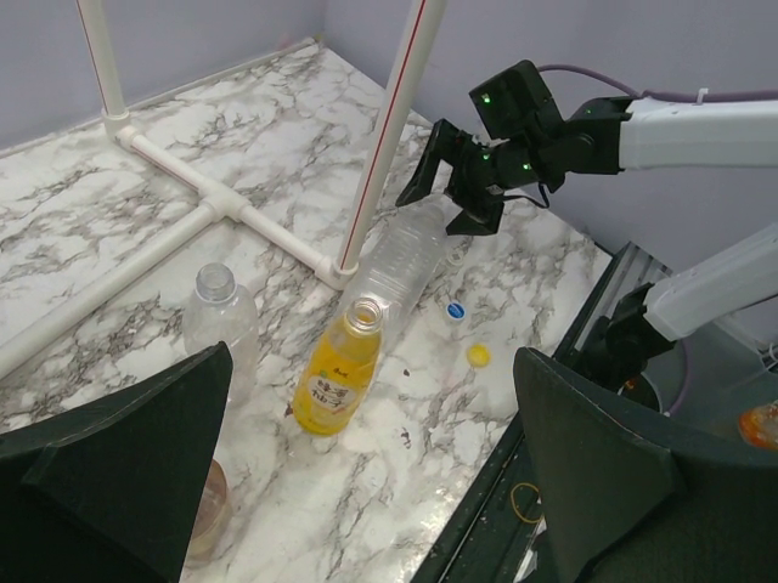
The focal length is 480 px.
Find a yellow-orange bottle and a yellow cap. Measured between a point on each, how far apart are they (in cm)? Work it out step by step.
Yellow-orange bottle: at (336, 379), depth ≈ 41.6 cm
Yellow cap: at (479, 357), depth ≈ 63.9 cm
Offset in the image plane ≈ 16.6 cm
Depth offset = 63.9 − 41.6 = 22.3 cm
Straight-line distance = √(offset in the image plane² + depth offset²) = √(16.6² + 22.3²) = 27.8 cm
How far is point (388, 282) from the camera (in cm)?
61.8
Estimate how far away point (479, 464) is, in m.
0.56
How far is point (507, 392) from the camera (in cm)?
62.5
